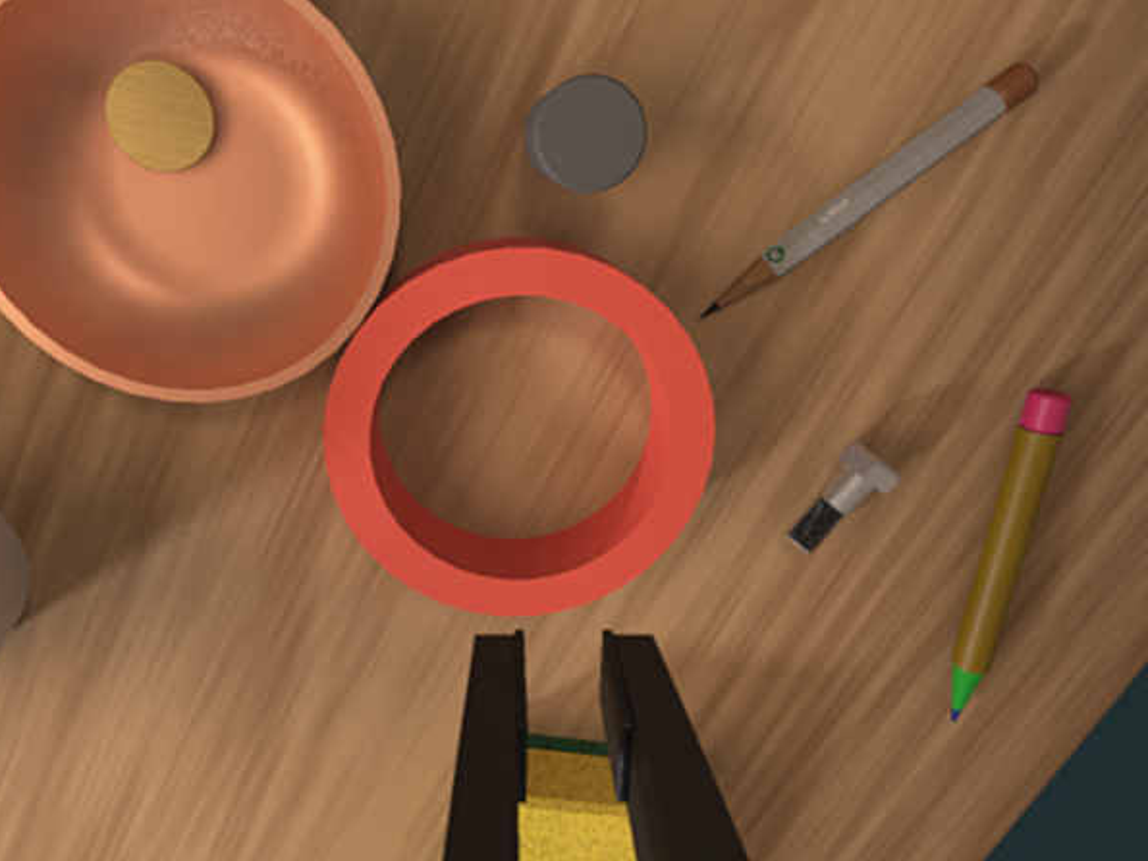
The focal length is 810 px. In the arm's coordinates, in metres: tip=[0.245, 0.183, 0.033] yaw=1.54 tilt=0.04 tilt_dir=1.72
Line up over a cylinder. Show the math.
Cylinder: at (585, 134)
Spot straight below the gripper: (521, 439)
Offset right in the picture ≈ 0.011 m
Offset up in the picture ≈ 0.080 m
Picture right, in the arm's axes = (cos(yaw), sin(yaw)) = (cos(1.54), sin(1.54)) = (0.031, 1.000)
Picture up, in the arm's axes = (-sin(yaw), cos(yaw)) = (-1.000, 0.031)
Move = offset right × picture right + offset up × picture up = 0.011 × (0.031, 1.000) + 0.080 × (-1.000, 0.031) = (-0.080, 0.013) m
Target = tip + move = (0.245, 0.183) + (-0.080, 0.013) = (0.165, 0.196) m
Length of the move = √((-0.080)² + 0.013²) = 0.081 m
Lined up before moving (within 0.02 m)? 0.081 ≥ 0.02, so no
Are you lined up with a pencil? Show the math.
Pencil: at (884, 182)
Spot straight below the gripper: (521, 439)
Offset right in the picture ≈ 0.091 m
Offset up in the picture ≈ 0.071 m
Picture right, in the arm's axes = (cos(yaw), sin(yaw)) = (cos(1.54), sin(1.54)) = (0.031, 1.000)
Picture up, in the arm's axes = (-sin(yaw), cos(yaw)) = (-1.000, 0.031)
Move = offset right × picture right + offset up × picture up = 0.091 × (0.031, 1.000) + 0.071 × (-1.000, 0.031) = (-0.068, 0.093) m
Target = tip + move = (0.245, 0.183) + (-0.068, 0.093) = (0.177, 0.276) m
Length of the move = √((-0.068)² + 0.093²) = 0.115 m
Lined up (within 0.02 m)? 0.115 ≥ 0.02, so no
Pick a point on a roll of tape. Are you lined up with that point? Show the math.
Roll of tape: at (558, 555)
Spot straight below the gripper: (521, 439)
Offset right in the picture ≈ 0.010 m
Offset up in the picture ≈ -0.030 m
Picture right, in the arm's axes = (cos(yaw), sin(yaw)) = (cos(1.54), sin(1.54)) = (0.031, 1.000)
Picture up, in the arm's axes = (-sin(yaw), cos(yaw)) = (-1.000, 0.031)
Move = offset right × picture right + offset up × picture up = 0.010 × (0.031, 1.000) + (-0.030) × (-1.000, 0.031) = (0.030, 0.009) m
Target = tip + move = (0.245, 0.183) + (0.030, 0.009) = (0.275, 0.192) m
Length of the move = √(0.030² + 0.009²) = 0.031 m
Lined up (within 0.02 m)? 0.031 ≥ 0.02, so no
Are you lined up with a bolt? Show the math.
Bolt: at (842, 497)
Spot straight below the gripper: (521, 439)
Offset right in the picture ≈ 0.089 m
Offset up in the picture ≈ -0.014 m
Picture right, in the arm's axes = (cos(yaw), sin(yaw)) = (cos(1.54), sin(1.54)) = (0.031, 1.000)
Picture up, in the arm's axes = (-sin(yaw), cos(yaw)) = (-1.000, 0.031)
Move = offset right × picture right + offset up × picture up = 0.089 × (0.031, 1.000) + (-0.014) × (-1.000, 0.031) = (0.017, 0.089) m
Target = tip + move = (0.245, 0.183) + (0.017, 0.089) = (0.262, 0.272) m
Length of the move = √(0.017² + 0.089²) = 0.091 m
Lined up (within 0.02 m)? 0.091 ≥ 0.02, so no
